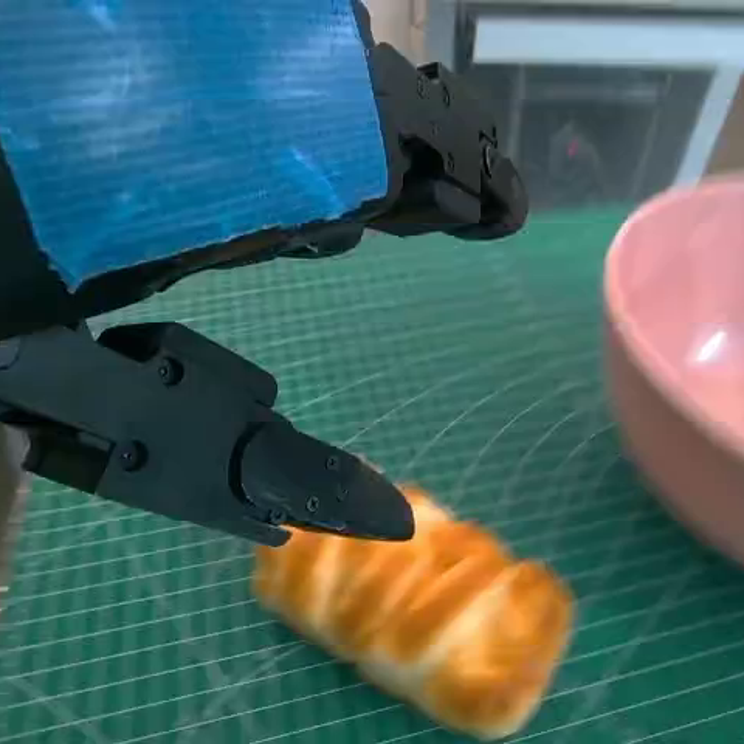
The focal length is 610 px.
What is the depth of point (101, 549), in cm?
23.9
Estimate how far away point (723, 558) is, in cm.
24.1
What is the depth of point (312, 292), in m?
0.359
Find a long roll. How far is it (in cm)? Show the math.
Location: (420, 613)
Edge pixels: (366, 680), (463, 521)
Size in pixels = sqrt((463 - 366)**2 + (680 - 521)**2) = 186 px
Actual size ~ 6.0 cm
Distance = focal length * actual size / size in pixels = 610 * 6.0 / 186 = 19.7 cm
